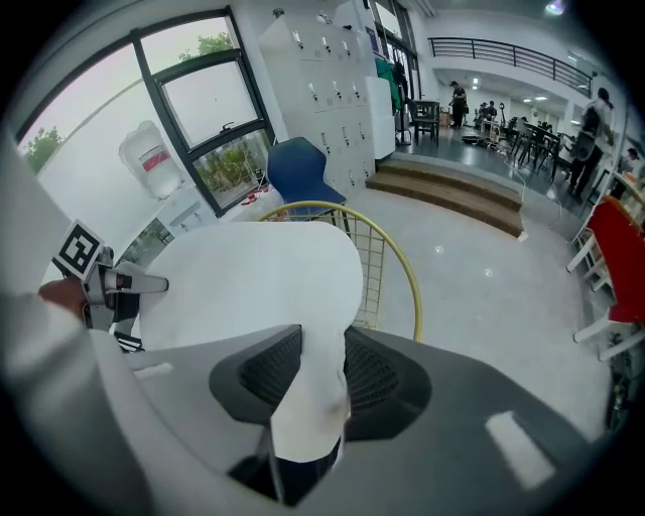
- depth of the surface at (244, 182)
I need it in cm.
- Around 150.6 centimeters
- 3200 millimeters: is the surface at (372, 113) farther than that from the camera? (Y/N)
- N
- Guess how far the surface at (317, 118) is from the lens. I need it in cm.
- Around 99.4 centimeters
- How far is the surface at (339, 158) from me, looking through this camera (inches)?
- Around 52.4 inches
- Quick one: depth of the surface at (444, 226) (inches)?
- Around 43.9 inches
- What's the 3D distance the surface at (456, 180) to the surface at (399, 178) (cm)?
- Around 65.0 centimeters
